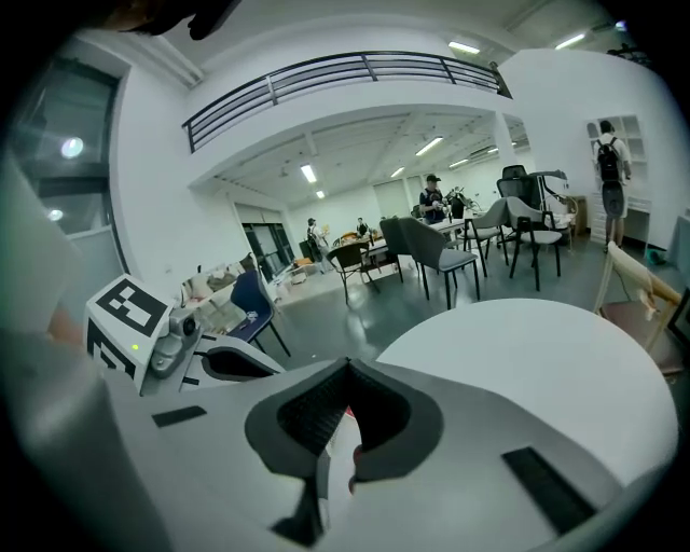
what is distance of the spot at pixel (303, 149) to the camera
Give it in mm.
2750 millimetres
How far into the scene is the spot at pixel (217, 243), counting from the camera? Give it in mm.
2377 millimetres
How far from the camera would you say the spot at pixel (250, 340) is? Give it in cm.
105 centimetres
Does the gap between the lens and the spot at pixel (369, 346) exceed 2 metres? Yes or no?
no
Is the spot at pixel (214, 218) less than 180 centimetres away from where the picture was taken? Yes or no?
no
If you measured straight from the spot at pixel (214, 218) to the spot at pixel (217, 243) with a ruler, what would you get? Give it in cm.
49 centimetres
